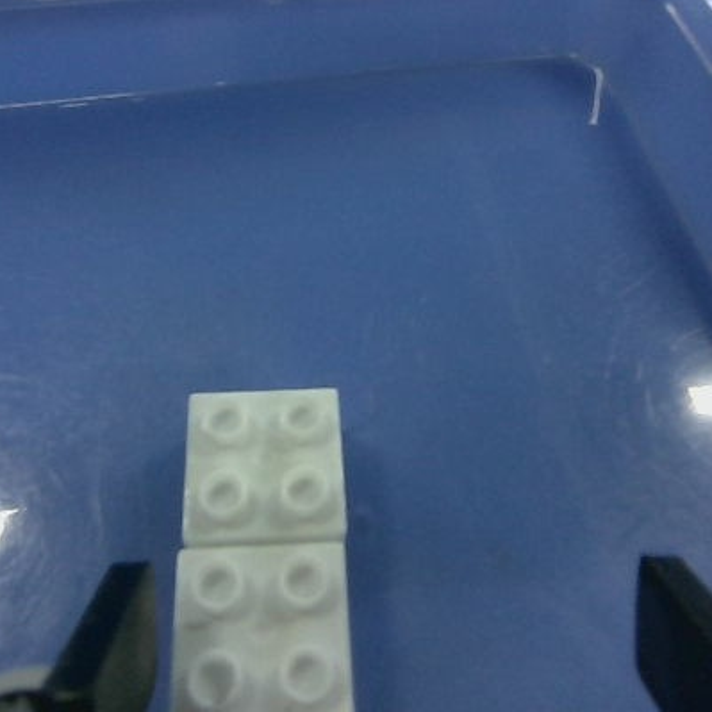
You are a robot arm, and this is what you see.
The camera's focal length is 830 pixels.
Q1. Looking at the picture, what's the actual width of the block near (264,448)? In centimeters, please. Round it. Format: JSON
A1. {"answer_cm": 3}

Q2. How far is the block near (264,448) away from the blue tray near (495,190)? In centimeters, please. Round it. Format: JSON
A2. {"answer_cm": 11}

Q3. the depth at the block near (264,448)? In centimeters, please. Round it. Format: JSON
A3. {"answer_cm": 17}

